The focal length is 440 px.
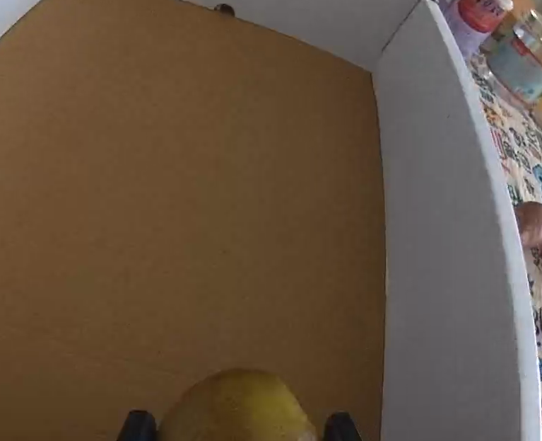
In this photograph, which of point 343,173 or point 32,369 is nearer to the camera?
point 32,369

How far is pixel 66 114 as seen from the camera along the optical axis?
236 mm

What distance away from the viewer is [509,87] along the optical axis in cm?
51.5

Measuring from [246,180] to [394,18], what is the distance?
0.213 metres

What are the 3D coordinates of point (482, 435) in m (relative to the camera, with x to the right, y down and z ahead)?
(0.083, 0.077, 0.138)

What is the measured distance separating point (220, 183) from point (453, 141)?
136mm

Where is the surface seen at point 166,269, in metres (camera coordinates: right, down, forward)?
(-0.051, 0.023, 0.208)

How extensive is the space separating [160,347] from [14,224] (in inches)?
3.76

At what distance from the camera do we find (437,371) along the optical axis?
0.594 ft

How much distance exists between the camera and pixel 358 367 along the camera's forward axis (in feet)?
0.721

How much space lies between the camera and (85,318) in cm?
17.9

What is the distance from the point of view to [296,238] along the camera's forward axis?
9.80 inches

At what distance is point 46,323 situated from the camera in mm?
171

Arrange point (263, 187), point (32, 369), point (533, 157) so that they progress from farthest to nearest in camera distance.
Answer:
1. point (533, 157)
2. point (263, 187)
3. point (32, 369)

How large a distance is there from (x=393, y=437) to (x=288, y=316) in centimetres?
8.2

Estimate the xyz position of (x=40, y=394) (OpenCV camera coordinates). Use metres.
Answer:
(-0.097, 0.069, 0.153)

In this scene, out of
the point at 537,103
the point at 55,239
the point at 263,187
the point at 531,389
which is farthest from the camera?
the point at 537,103

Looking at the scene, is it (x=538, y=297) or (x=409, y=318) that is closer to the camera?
(x=409, y=318)

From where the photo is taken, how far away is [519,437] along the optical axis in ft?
0.399

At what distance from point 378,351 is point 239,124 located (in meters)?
0.165

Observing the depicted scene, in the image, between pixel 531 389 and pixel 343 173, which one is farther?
pixel 343 173

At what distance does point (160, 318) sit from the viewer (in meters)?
0.193

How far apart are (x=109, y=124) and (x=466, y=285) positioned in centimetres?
21.0
